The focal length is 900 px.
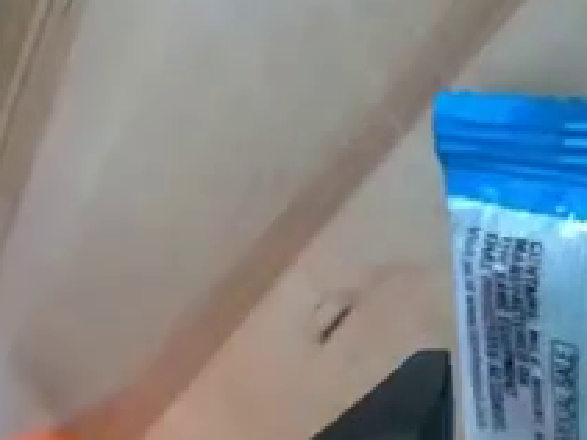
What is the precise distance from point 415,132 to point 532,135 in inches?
0.63

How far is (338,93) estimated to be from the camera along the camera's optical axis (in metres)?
0.102

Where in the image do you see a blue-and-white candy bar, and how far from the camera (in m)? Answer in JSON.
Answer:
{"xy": [557, 399], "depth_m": 0.089}

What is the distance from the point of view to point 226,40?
0.113 metres

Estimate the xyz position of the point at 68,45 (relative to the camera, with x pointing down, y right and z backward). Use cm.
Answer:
(-2.5, -3.1, -14.0)

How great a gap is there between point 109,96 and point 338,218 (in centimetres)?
4.4

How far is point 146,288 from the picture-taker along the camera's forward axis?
0.486 ft

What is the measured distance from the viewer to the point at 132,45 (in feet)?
0.420

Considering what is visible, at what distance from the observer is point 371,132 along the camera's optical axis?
3.97 inches

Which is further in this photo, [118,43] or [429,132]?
[118,43]

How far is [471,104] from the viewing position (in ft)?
0.287

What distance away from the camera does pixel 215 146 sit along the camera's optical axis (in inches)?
4.80

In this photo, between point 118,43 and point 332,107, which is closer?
point 332,107

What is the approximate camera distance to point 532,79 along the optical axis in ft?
0.271

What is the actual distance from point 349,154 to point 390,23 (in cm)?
1.7

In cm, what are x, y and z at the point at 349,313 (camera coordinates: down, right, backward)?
(1.2, 0.7, -11.4)

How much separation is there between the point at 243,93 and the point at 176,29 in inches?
0.52

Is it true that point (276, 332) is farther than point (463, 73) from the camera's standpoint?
Yes
